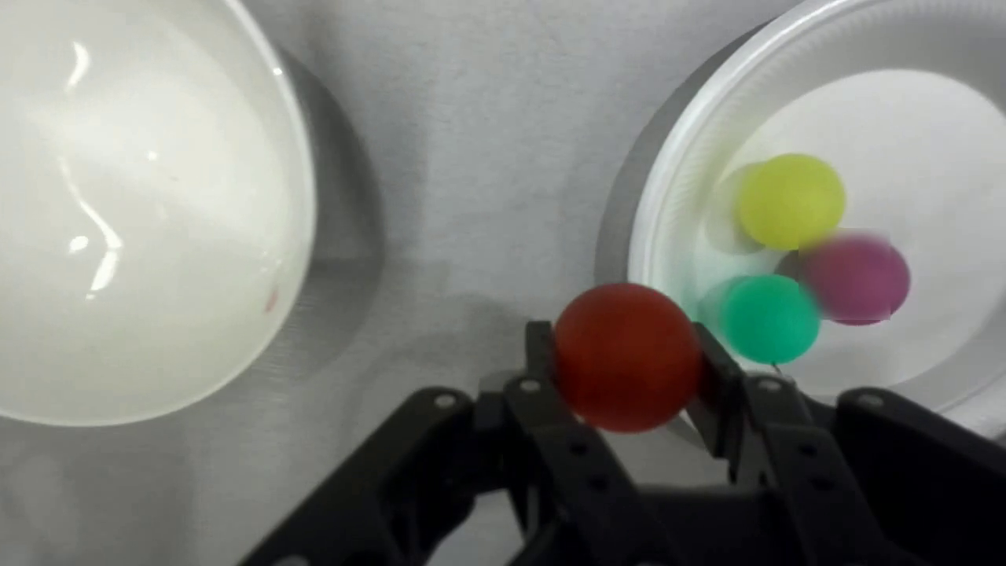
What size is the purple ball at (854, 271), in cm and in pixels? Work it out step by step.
Real size ≈ 4.0 cm
Opposite edges: (838, 235), (878, 322)
Size in the image = sqrt((878 - 838)^2 + (322 - 235)^2) = 96 px
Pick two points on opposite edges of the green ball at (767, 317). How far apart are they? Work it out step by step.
Real size ≈ 4.1 cm
Opposite edges: (744, 277), (792, 360)
Size in the image = sqrt((792 - 744)^2 + (360 - 277)^2) = 96 px
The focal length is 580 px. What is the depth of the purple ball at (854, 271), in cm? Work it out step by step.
Depth = focal length * real size / size in the image = 580 * 4.0 / 96 = 24.2 cm
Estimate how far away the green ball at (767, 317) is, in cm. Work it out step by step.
Depth = focal length * real size / size in the image = 580 * 4.1 / 96 = 24.8 cm
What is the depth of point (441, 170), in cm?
25.8
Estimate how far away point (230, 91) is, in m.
0.230
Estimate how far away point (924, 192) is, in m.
0.262
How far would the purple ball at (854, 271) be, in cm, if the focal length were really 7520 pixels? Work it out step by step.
Depth = focal length * real size / size in the image = 7520 * 4.0 / 96 = 313.3 cm
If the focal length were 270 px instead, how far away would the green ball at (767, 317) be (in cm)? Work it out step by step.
Depth = focal length * real size / size in the image = 270 * 4.1 / 96 = 11.5 cm
